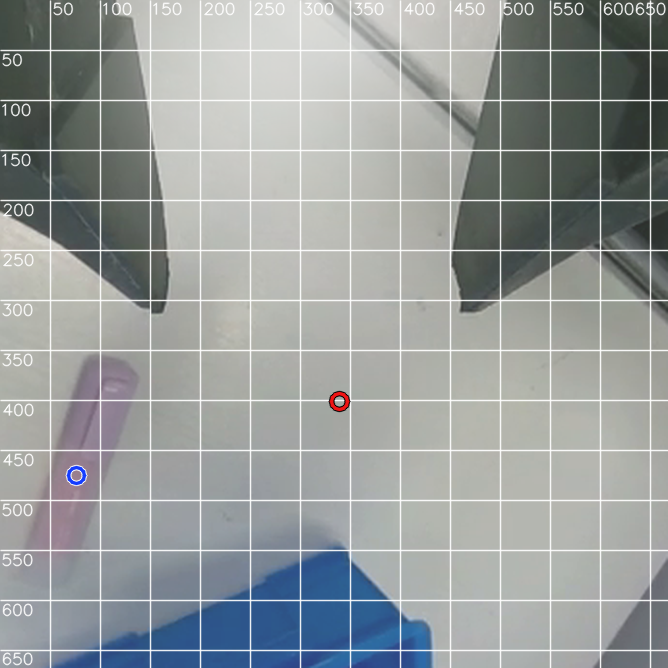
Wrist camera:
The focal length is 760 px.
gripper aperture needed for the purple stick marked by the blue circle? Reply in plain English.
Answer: The true width of the purple stick marked by the blue circle is 24 mm.
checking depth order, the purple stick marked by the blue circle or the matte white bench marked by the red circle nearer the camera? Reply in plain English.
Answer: In the depth comparison of the purple stick marked by the blue circle and the matte white bench marked by the red circle, the closer one is the purple stick.
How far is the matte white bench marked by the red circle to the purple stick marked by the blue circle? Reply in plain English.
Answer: Taking depth into account, the matte white bench marked by the red circle and the purple stick marked by the blue circle are 150 mm apart.
